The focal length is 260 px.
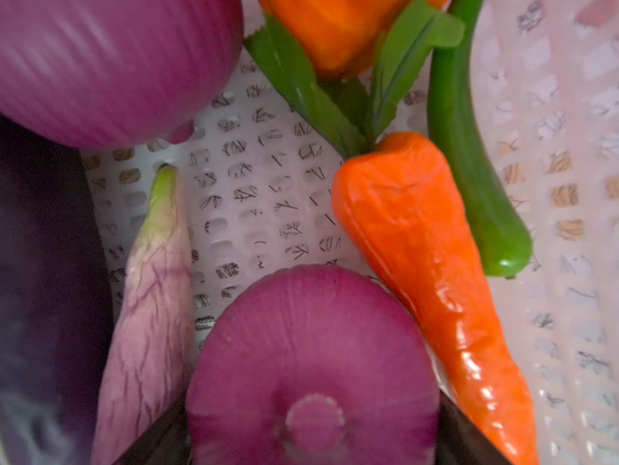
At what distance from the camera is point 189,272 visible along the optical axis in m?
0.10

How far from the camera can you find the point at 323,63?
78 millimetres

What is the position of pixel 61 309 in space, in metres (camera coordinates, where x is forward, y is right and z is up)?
(0.086, -0.081, -0.024)

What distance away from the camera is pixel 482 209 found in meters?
0.09

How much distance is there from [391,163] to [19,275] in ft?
0.38

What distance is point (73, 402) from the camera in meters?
0.09

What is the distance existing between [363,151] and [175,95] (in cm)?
5.5

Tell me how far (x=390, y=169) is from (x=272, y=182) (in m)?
0.05

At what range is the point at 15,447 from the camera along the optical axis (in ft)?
0.27

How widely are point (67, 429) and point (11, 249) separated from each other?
0.06 metres

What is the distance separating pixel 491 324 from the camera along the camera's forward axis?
3.17 inches

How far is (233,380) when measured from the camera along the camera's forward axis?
0.06 metres

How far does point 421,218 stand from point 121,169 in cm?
12.3

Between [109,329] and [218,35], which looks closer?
[218,35]

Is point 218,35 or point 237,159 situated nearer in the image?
point 218,35

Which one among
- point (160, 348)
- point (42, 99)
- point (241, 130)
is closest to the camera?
point (42, 99)

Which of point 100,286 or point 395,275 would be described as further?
point 100,286

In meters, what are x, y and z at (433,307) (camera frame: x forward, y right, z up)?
(0.077, 0.037, -0.021)

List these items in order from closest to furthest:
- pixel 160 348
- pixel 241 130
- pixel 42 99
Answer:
pixel 42 99 < pixel 160 348 < pixel 241 130

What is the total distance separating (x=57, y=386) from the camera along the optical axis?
8.4 cm

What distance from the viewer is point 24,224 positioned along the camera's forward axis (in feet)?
0.27

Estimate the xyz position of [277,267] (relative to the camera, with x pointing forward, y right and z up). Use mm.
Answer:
(114, -14, -14)
